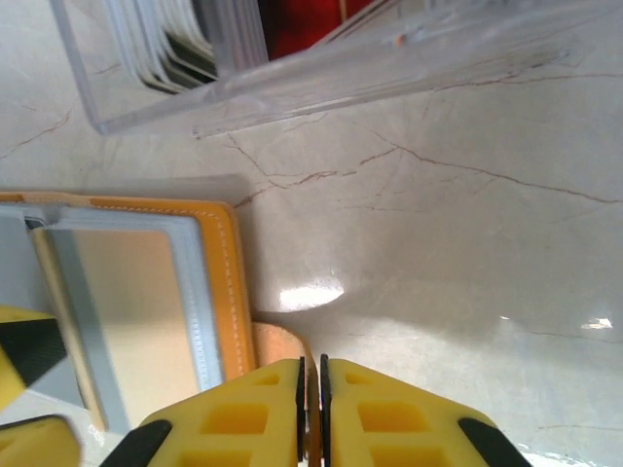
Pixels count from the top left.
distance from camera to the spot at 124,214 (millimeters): 117
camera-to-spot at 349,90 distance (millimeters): 92
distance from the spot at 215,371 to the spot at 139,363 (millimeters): 31
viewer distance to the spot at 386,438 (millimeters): 58
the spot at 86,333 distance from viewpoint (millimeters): 137
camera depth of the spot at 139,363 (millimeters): 132
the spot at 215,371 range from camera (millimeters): 121
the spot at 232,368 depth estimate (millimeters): 119
